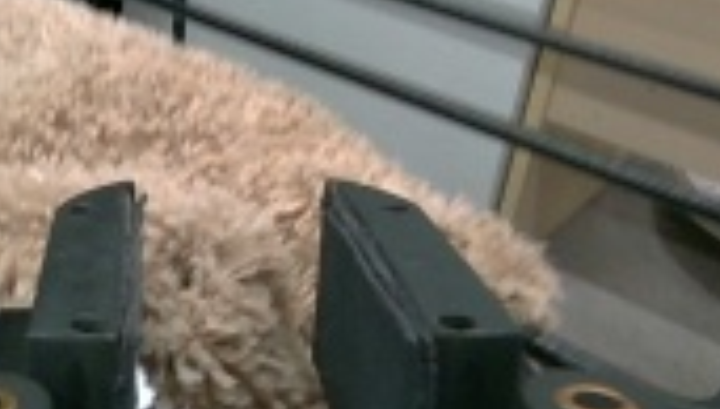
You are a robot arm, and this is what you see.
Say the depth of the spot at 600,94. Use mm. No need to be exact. 1454
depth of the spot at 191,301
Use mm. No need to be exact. 132
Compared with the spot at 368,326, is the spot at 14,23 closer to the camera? No
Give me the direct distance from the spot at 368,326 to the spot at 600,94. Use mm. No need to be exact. 1418
